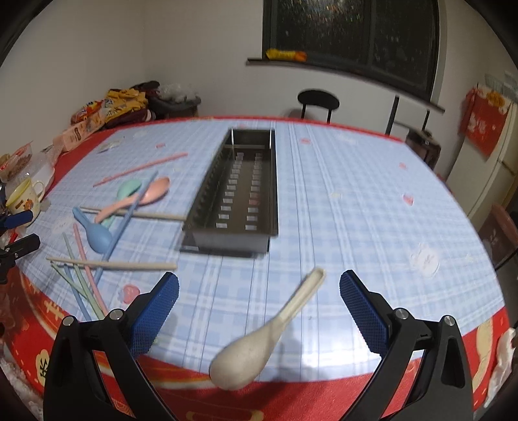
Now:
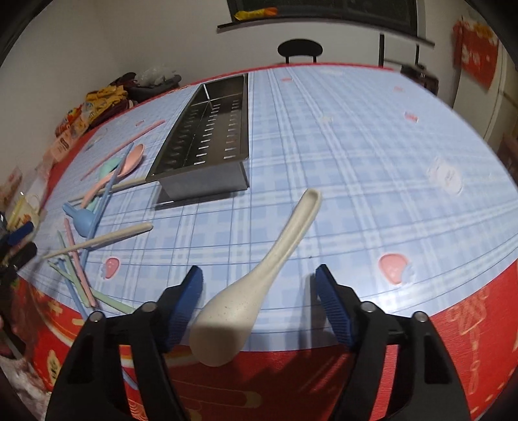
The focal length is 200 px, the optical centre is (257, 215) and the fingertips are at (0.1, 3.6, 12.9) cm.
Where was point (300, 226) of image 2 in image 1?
[306, 295]
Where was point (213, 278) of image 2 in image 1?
[234, 324]
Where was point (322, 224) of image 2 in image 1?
[321, 294]
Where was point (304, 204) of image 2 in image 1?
[312, 279]
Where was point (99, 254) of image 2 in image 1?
[116, 277]
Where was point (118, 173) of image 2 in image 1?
[140, 199]
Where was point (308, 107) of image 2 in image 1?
[322, 179]
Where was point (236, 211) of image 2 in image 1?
[256, 272]
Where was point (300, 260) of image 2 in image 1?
[303, 319]
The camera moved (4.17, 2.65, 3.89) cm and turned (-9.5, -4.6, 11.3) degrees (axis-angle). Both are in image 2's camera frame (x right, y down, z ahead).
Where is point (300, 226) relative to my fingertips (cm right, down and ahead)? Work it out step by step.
Same point in image 1: (306, 295)
Lens distortion: too large to triangulate
Depth: about 14.3 cm
Right of the camera = (x - centre x) * depth / focal length = (300 - 257) * 14.3 / 200 = 3.1 cm
Down from the camera = (y - centre y) * depth / focal length = (226 - 215) * 14.3 / 200 = 0.8 cm
From the fingertips = (right, down, depth) - fingertips = (3.1, 0.8, 14.3) - (0.1, 3.6, 12.9) = (3.0, -2.8, 1.4) cm
Between the fingers? no
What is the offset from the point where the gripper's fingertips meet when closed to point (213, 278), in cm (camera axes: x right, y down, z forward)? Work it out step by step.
Same point in image 1: (234, 324)
Lens distortion: significant, but it mostly cancels in the depth
Without the rotation = (234, 324) rotated by (9.5, 4.6, -11.3) degrees = (268, 285)
Shift in x = 268 - 213 = 55 px
Pixels from centre = 268 - 257 = 11 px
Depth = (focal length * move right - pixels from centre * move ahead) / shift = (200 * 4.17 - 11 * 3.89) / 55 = (834 - 42.79) / 55 = 791.21 / 55 = 14.4 cm
Right of the camera: about -3.3 cm
Down from the camera: about 4.8 cm
From the fingertips = (right, down, depth) - fingertips = (-3.3, 4.8, 14.4) - (0.1, 3.6, 12.9) = (-3.4, 1.2, 1.5) cm
Between the fingers? maybe
